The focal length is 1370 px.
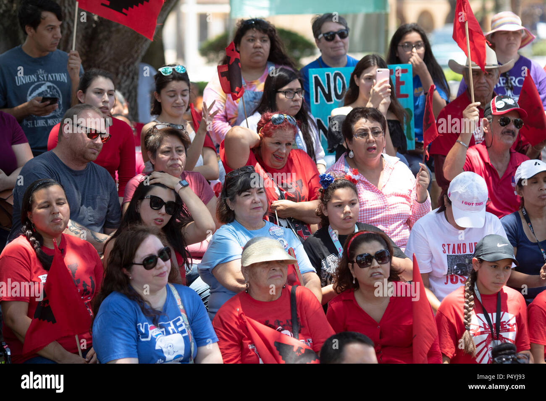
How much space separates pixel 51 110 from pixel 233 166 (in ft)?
7.09

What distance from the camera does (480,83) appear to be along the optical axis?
511 inches

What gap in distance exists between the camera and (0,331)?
1085 centimetres

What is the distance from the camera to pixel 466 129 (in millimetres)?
11469

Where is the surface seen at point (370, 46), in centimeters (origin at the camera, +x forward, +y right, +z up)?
(2580, 184, 290)

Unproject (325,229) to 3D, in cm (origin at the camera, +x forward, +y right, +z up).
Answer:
(1046, 40, -22)

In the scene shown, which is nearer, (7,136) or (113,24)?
(7,136)

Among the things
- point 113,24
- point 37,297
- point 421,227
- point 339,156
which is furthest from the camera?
point 113,24

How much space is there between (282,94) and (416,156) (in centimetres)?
191

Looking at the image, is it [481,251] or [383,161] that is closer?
[481,251]

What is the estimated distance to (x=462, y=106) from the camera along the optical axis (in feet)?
42.1

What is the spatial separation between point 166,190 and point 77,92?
10.2ft

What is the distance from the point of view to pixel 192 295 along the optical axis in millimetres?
8367

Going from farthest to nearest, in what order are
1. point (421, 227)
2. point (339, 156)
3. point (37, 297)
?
1. point (339, 156)
2. point (421, 227)
3. point (37, 297)

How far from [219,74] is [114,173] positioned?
1320 mm

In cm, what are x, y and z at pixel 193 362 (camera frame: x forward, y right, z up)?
(807, -47, -95)

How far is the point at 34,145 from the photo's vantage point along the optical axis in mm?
12820

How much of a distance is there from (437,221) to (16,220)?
123 inches

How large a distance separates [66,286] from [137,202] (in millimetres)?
1304

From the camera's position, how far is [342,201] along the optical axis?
1023 cm

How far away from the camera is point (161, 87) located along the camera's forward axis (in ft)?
40.7

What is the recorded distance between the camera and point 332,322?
364 inches

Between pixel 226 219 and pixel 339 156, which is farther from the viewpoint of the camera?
pixel 339 156
